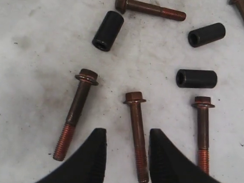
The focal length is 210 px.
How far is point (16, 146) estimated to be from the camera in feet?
0.537

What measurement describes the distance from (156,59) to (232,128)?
0.324 feet

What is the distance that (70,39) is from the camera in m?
0.189

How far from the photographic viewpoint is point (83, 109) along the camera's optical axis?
0.589 feet

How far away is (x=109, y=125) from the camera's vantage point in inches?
7.15

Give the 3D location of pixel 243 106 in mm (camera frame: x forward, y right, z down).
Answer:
(214, 123, 15)

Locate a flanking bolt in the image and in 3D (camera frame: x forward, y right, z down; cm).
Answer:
(75,114), at (16.6, -3.6, 1.8)

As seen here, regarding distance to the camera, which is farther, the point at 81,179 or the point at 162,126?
the point at 162,126

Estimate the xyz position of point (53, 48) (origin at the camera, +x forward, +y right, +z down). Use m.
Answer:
(0.185, -0.060, -0.037)

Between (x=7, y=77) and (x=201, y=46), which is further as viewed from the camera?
(x=201, y=46)

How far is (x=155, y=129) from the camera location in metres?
0.115

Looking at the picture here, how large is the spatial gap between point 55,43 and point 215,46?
162 mm

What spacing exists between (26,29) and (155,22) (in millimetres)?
121

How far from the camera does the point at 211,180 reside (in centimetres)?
7.2

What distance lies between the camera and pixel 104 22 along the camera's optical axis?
187 millimetres

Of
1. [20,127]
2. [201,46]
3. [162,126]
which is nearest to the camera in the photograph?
[20,127]

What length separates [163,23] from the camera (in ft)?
0.702

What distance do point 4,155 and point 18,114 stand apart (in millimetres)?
31
